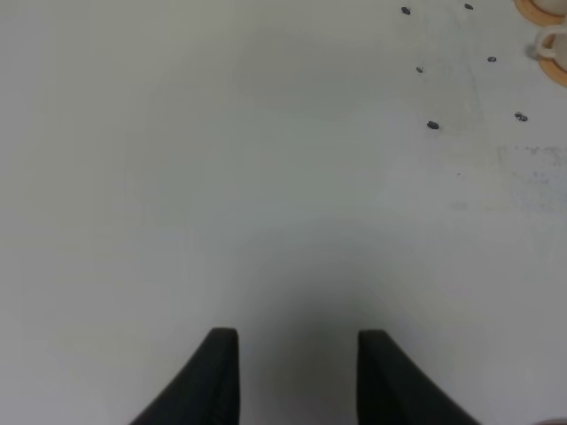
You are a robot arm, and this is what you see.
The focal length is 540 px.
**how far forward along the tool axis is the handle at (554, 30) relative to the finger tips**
348 millimetres

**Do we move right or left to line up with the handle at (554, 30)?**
Right

